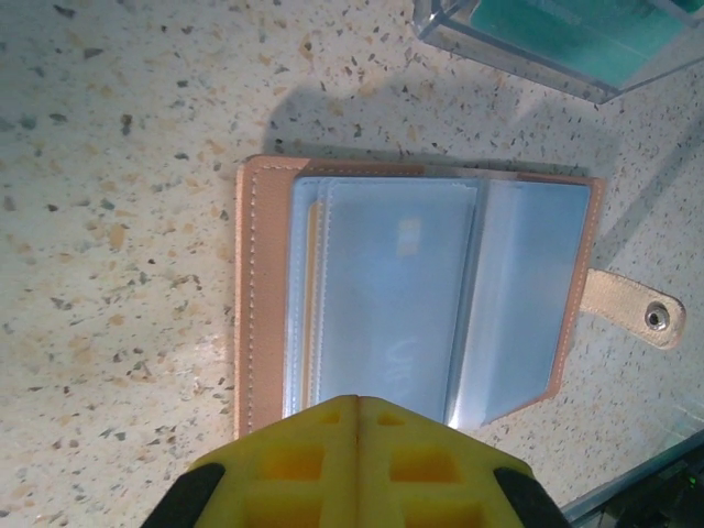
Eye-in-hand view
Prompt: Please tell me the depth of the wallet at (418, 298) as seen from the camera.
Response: about 5.3 inches

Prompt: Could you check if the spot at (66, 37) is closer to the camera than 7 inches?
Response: yes

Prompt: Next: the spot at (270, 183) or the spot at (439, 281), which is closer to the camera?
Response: the spot at (270, 183)

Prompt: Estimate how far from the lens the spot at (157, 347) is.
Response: about 4.2 inches

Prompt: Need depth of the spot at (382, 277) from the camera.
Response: about 4.9 inches

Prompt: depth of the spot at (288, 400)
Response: about 4.9 inches

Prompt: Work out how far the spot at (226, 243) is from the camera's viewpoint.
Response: about 4.3 inches

